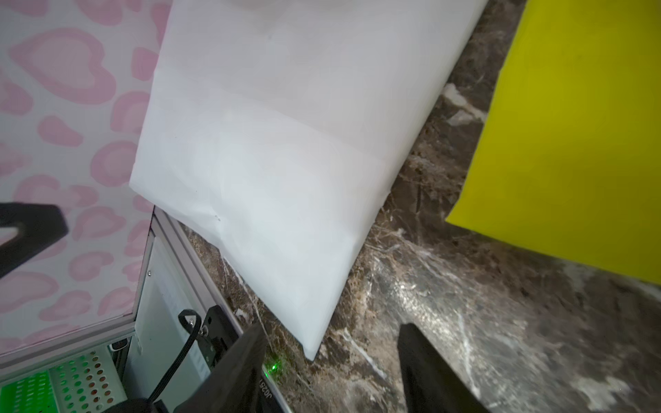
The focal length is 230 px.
Operator: How much should the hand move in the plane perpendicular to the gripper's axis to point right at the white sheet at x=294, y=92? (Unit: mm) Count right and up as positive.
Robot: -26, 82
Operator: How far in the gripper's pointing direction does the white sheet lie beyond the fingertips? (Unit: mm)
Robot: 123
